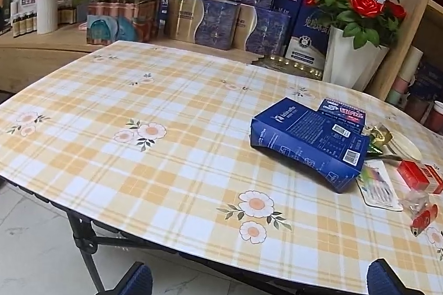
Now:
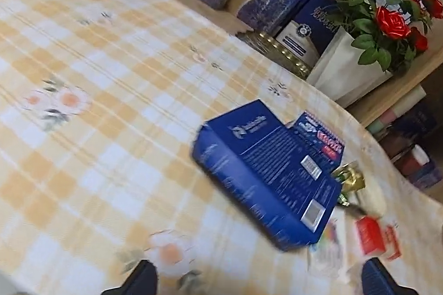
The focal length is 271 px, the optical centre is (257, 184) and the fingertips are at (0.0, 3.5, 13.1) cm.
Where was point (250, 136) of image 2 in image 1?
[288, 119]
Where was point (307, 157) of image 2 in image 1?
[336, 125]
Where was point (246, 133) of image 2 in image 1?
[284, 118]
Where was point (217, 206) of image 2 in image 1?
[281, 172]
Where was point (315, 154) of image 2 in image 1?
[342, 123]
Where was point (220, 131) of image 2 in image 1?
[266, 120]
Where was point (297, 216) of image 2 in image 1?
[339, 159]
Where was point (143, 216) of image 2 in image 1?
[230, 185]
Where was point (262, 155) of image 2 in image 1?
[301, 128]
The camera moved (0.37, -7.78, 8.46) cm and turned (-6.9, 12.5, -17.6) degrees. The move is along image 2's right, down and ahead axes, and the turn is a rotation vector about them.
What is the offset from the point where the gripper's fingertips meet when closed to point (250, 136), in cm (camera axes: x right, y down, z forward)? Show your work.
Same point in image 1: (288, 119)
Lens distortion: small
With the camera's turn undone = (288, 119) rotated by (6.9, -12.5, 17.6) degrees = (253, 88)
Shift in y = 88 - 136 = -48 px
Pixels from centre = 88 - 184 = -96 px
Depth = (focal length * move down - pixels from centre * move ahead) / shift = (271 * (-7.78) - (-96) * 8.46) / (-48) = (-2108.38 - (-812.16)) / (-48) = -1296.22 / (-48) = 27.0 cm
Right of the camera = (x - centre x) * depth / focal length = (250 - 257) * 27.0 / 271 = -0.7 cm
Down from the camera = (y - centre y) * depth / focal length = (136 - 184) * 27.0 / 271 = -4.8 cm
Offset = (right, down, depth) - fingertips = (-0.7, -4.8, 27.0) - (0.0, 3.5, 13.1) = (-0.7, -8.3, 13.9) cm
Is that point where the fingertips would close? no
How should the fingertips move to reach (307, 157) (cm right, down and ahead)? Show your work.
Same point in image 1: (336, 125)
Lens distortion: small
With the camera's turn undone = (336, 125) rotated by (6.9, -12.5, 17.6) degrees = (296, 111)
Shift in y = 111 - 157 = -46 px
Pixels from centre = 111 - 184 = -73 px
Depth = (focal length * move down - pixels from centre * move ahead) / shift = (271 * (-7.78) - (-73) * 8.46) / (-46) = (-2108.38 - (-617.58)) / (-46) = -1490.8 / (-46) = 32.4 cm
Right of the camera = (x - centre x) * depth / focal length = (307 - 257) * 32.4 / 271 = 6.0 cm
Down from the camera = (y - centre y) * depth / focal length = (157 - 184) * 32.4 / 271 = -3.2 cm
Offset = (right, down, depth) - fingertips = (6.0, -3.2, 32.4) - (0.0, 3.5, 13.1) = (6.0, -6.7, 19.3) cm
Is that point where the fingertips would close? no
